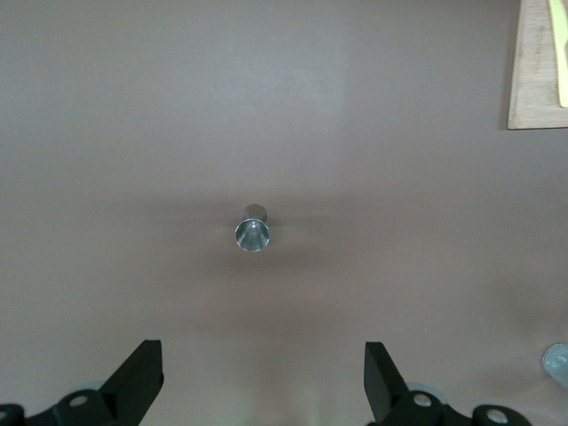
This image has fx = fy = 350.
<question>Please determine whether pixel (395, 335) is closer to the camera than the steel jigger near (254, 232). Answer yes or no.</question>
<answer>no</answer>
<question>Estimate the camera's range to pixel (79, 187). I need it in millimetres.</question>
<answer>560</answer>
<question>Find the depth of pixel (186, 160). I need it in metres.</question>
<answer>0.560</answer>
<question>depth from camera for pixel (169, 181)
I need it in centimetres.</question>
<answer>56.7</answer>
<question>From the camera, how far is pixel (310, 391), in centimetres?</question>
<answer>68.7</answer>
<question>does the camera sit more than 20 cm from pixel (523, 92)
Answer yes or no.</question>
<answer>yes</answer>
